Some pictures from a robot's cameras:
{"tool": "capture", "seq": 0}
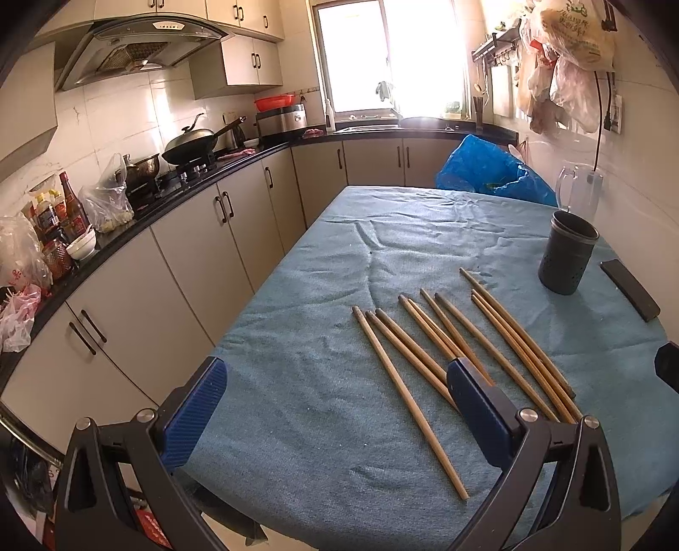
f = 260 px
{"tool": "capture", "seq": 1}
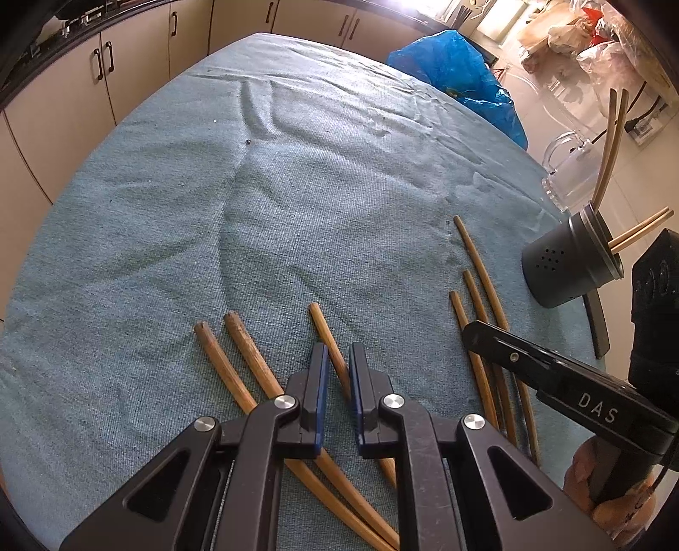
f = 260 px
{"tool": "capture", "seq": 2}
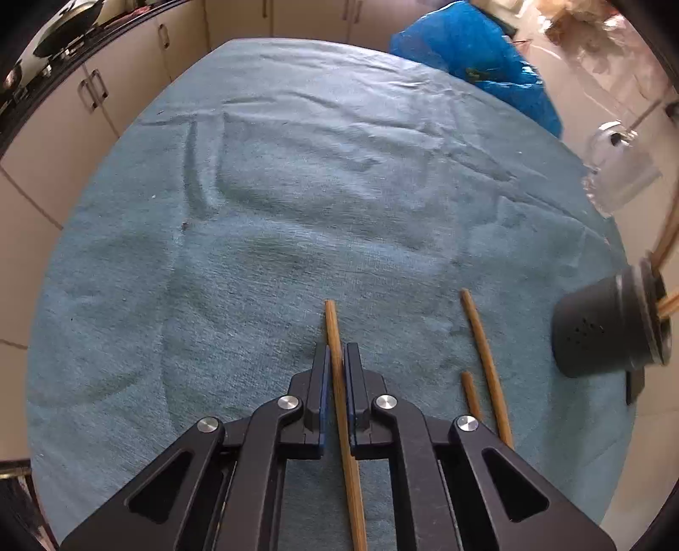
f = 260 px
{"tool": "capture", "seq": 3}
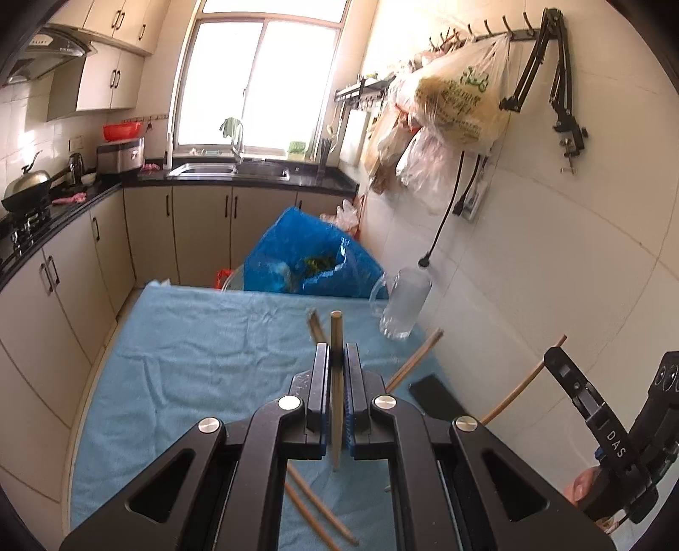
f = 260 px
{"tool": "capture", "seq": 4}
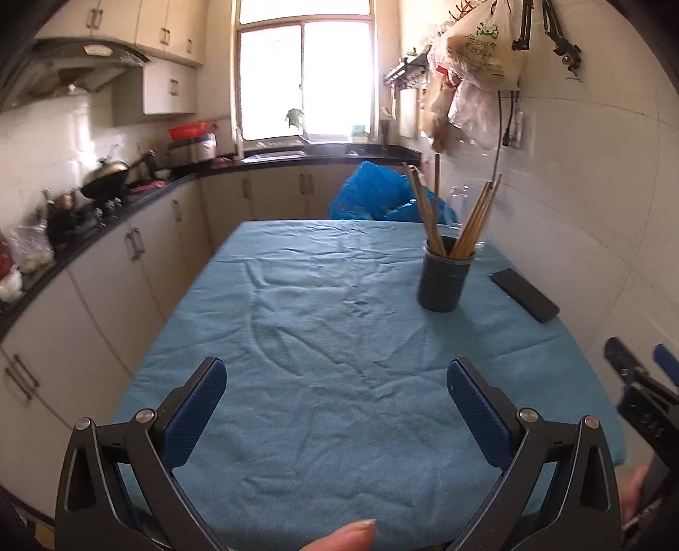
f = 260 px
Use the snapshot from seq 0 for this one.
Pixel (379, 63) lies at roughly one thousand five hundred millimetres from the camera.
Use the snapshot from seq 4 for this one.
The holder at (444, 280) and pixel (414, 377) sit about one hundred fifty-two millimetres from each other.
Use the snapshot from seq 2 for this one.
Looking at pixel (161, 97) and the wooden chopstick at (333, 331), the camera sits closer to the wooden chopstick at (333, 331).
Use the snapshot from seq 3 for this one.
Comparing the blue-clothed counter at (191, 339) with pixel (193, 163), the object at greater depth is pixel (193, 163).
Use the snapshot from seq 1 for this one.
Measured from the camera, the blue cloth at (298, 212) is one hundred fifty-four millimetres away.
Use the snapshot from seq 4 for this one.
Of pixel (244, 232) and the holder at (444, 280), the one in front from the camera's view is the holder at (444, 280).
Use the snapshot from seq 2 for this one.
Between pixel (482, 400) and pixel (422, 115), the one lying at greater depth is pixel (422, 115).
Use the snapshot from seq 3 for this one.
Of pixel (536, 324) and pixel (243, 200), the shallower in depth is pixel (536, 324).
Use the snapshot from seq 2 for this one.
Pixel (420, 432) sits sixty-three millimetres from the camera.
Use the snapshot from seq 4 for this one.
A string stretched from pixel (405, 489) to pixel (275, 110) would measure two thousand three hundred fifty-six millimetres.
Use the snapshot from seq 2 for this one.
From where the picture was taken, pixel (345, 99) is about one hundred ninety-nine millimetres away.
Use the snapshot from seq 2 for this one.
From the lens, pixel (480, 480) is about forty-one millimetres away.
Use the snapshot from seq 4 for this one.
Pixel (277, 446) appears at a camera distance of two hundred sixteen millimetres.
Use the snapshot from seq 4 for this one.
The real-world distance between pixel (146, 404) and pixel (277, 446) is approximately one hundred seventy-seven millimetres.
